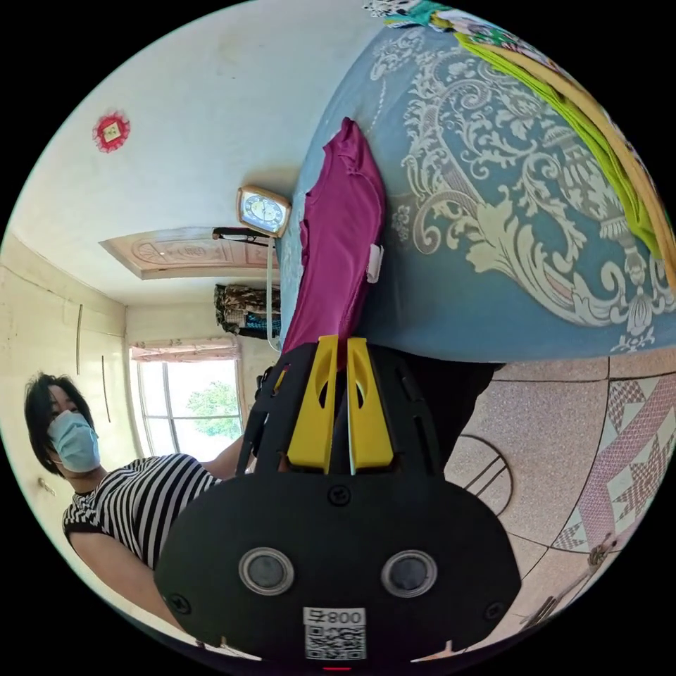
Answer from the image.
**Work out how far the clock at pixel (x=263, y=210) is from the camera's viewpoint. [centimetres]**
116.5 centimetres.

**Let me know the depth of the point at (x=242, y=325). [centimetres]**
287.3 centimetres.

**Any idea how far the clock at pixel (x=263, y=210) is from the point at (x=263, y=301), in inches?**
64.0 inches.

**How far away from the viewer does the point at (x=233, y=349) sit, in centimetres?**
329.2 centimetres.

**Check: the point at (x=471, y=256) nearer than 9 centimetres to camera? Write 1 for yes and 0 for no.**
0

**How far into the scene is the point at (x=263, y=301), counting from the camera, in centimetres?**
265.7 centimetres.

